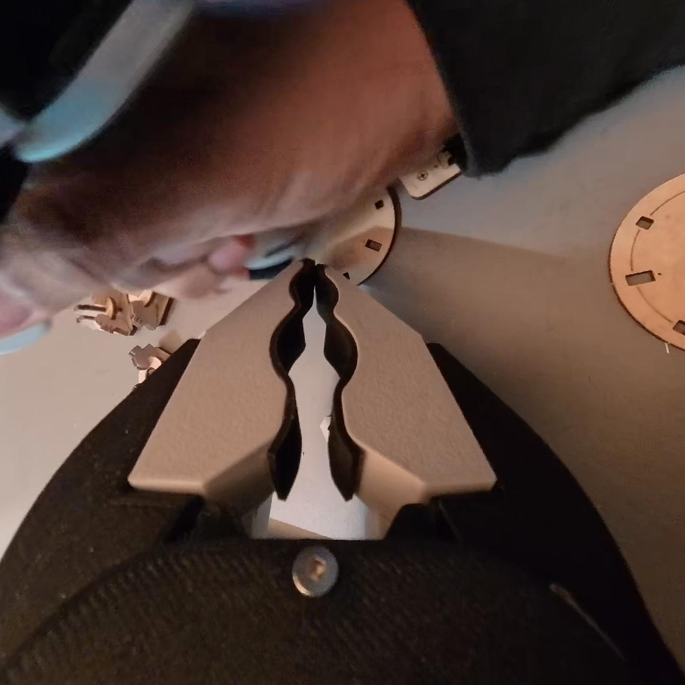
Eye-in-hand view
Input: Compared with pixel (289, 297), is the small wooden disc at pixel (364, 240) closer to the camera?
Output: no
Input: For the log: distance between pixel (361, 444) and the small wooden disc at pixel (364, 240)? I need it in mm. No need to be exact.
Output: 95 mm
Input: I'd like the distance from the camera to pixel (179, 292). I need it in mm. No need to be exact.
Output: 113 mm
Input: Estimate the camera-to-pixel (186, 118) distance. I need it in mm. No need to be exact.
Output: 67 mm
